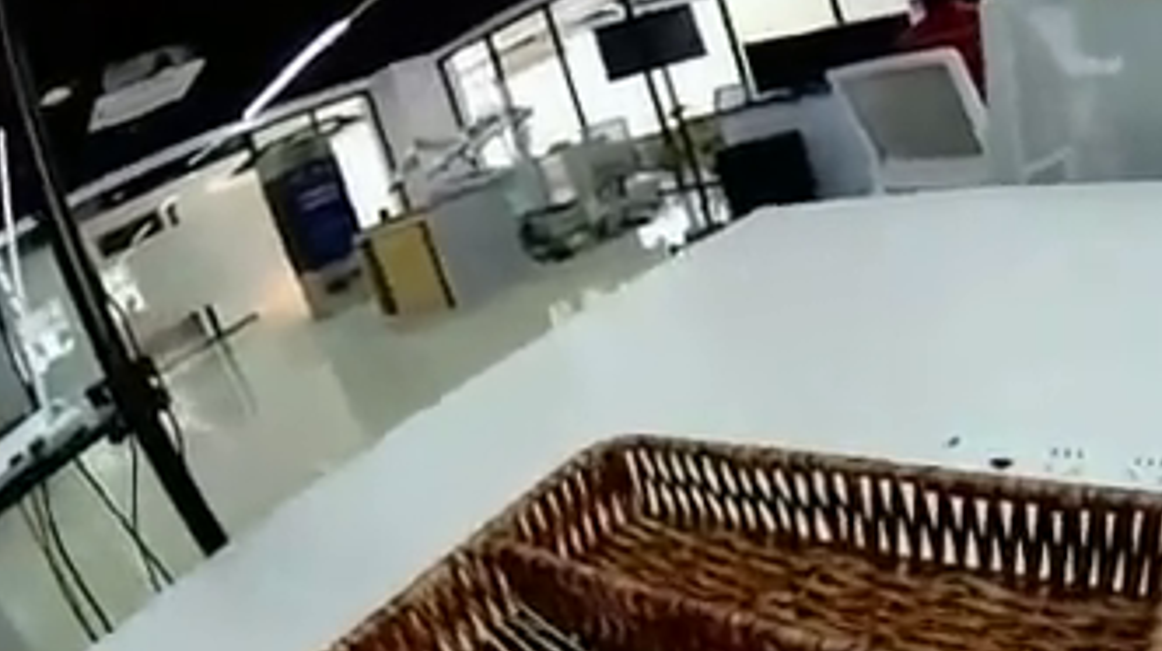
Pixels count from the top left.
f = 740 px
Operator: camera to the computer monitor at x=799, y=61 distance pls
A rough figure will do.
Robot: Its depth is about 401 centimetres.
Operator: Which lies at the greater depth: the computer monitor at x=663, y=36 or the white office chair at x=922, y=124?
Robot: The computer monitor is further away.
